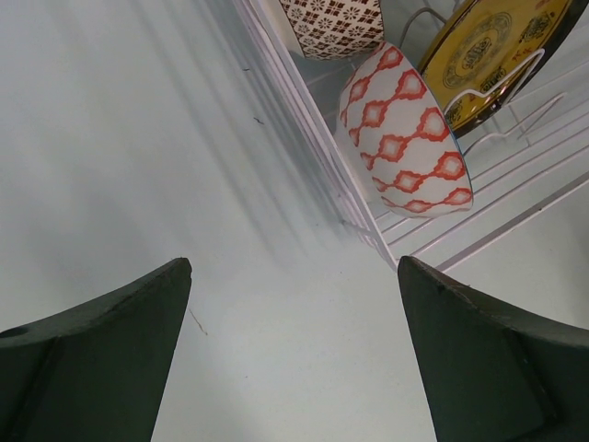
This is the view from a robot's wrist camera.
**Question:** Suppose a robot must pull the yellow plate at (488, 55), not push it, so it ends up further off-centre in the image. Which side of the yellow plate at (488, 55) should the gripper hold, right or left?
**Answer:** right

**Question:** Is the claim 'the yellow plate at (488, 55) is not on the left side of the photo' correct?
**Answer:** yes

